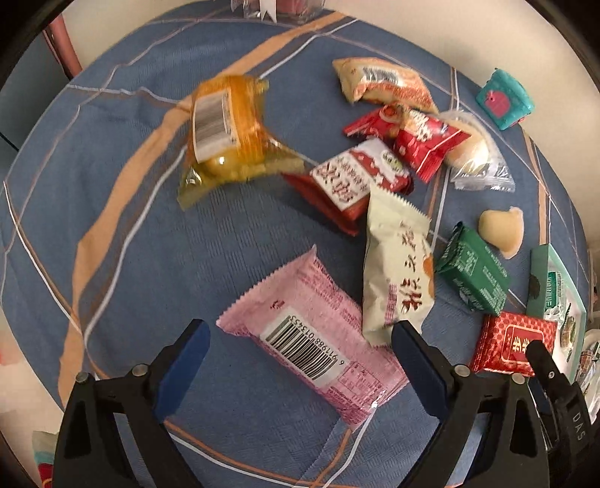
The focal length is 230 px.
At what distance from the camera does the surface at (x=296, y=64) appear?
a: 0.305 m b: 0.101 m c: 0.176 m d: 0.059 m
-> c
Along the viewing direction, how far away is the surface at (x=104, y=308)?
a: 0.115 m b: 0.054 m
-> a
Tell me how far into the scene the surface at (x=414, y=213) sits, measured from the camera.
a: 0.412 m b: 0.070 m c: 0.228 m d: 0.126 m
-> d
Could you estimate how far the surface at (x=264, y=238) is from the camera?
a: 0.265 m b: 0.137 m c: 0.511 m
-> b
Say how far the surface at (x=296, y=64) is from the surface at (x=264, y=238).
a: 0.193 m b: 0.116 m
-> a
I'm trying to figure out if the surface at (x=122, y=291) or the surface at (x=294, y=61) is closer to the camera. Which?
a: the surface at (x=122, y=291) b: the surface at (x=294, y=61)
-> a
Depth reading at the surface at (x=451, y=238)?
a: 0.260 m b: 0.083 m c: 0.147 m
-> c
